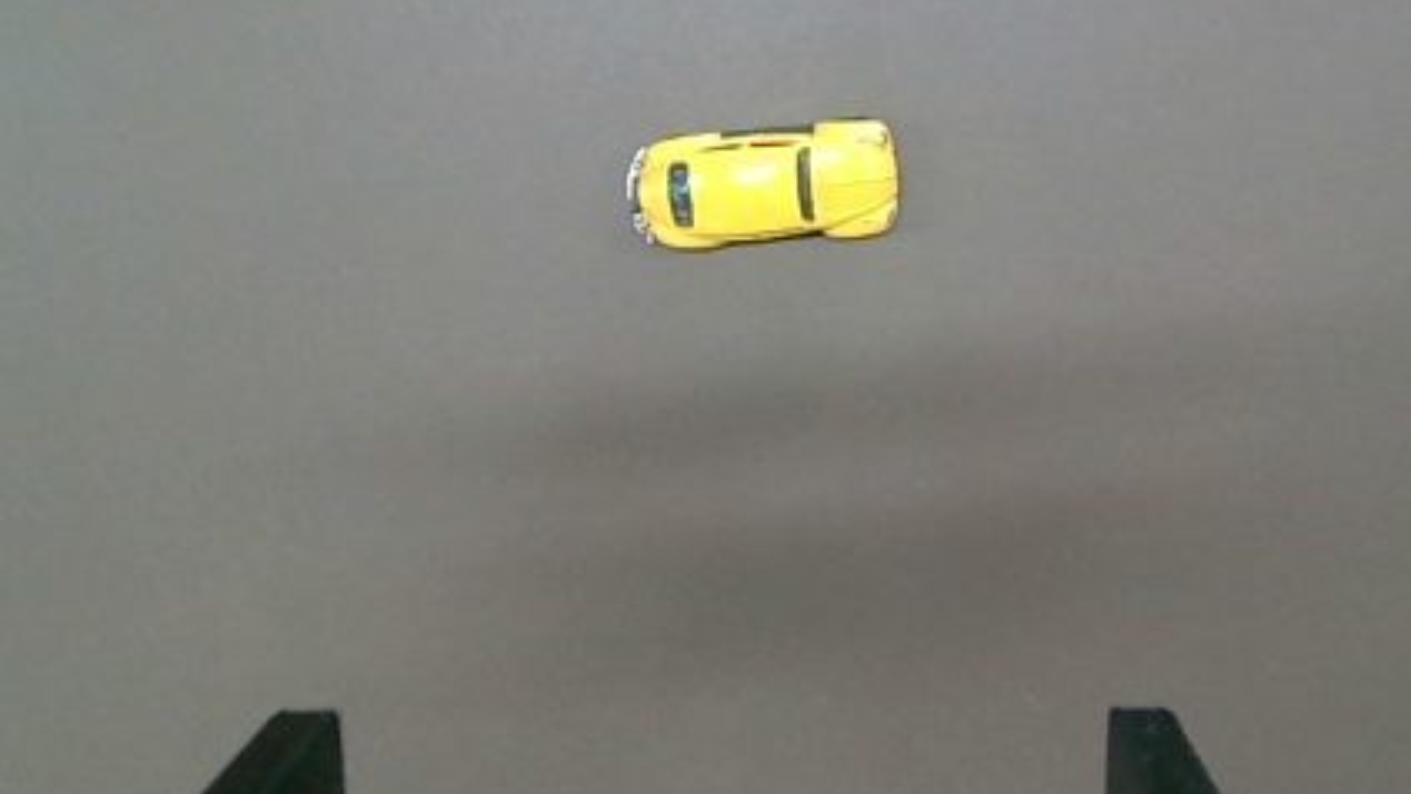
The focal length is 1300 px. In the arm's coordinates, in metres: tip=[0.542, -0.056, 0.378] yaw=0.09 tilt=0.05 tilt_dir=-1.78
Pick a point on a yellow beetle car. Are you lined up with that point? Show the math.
Yellow beetle car: pixel (708, 191)
Where the gripper would land: (801, 261)
Offset right in the picture: about -0.035 m
Offset up in the picture: about 0.033 m
Picture right, in the arm's axes = (cos(yaw), sin(yaw)) = (cos(0.09), sin(0.09)) = (0.996, 0.090)
Picture up, in the arm's axes = (-sin(yaw), cos(yaw)) = (-0.090, 0.996)
Move = offset right * picture right + offset up * picture up = -0.035 * (0.996, 0.090) + 0.033 * (-0.090, 0.996) = (-0.038, 0.030) m
Goal = tip + move = (0.542, -0.056) + (-0.038, 0.030) = (0.504, -0.026) m
Distance to move = sqrt((-0.038)^2 + 0.030^2) = 0.048 m
Lined up (within 0.02 m)? 0.048 >= 0.02, so no
